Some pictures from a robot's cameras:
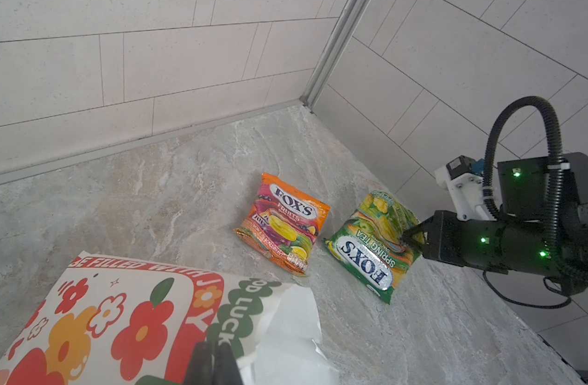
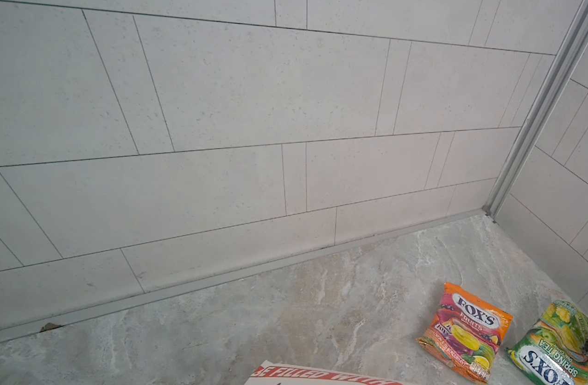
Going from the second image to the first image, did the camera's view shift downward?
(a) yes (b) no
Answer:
(a)
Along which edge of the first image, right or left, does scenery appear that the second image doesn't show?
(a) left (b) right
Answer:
(b)
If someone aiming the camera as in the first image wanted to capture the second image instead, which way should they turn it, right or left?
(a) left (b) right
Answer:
(a)
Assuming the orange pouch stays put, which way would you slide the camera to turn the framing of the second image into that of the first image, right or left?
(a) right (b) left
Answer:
(a)
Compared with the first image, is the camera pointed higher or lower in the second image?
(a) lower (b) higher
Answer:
(b)
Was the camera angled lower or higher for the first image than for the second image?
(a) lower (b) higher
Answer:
(a)
